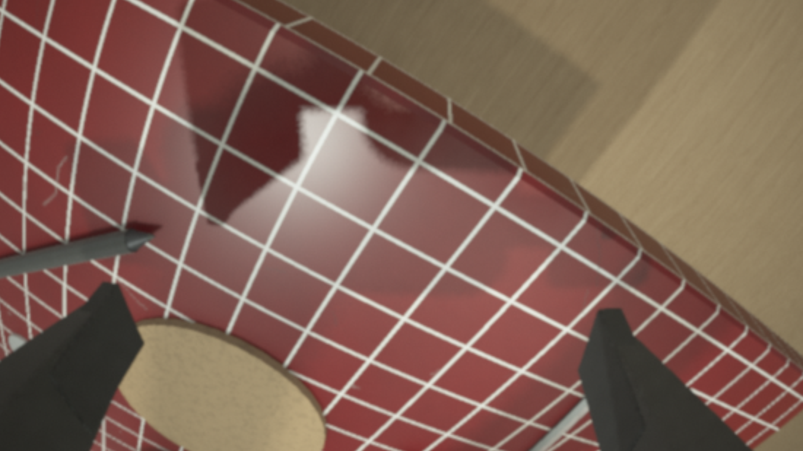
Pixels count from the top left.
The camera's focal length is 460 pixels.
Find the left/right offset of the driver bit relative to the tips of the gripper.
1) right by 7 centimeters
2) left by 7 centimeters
1

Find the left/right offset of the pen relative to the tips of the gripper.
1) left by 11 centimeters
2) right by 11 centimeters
1

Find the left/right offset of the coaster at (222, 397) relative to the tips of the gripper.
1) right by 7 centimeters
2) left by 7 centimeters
2

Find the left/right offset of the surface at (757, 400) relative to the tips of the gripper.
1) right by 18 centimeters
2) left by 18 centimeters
1

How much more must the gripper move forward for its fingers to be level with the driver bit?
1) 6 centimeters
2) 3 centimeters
2

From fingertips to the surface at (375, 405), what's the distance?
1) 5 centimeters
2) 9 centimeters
2

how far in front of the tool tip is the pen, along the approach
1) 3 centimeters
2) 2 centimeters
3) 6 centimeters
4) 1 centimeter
1

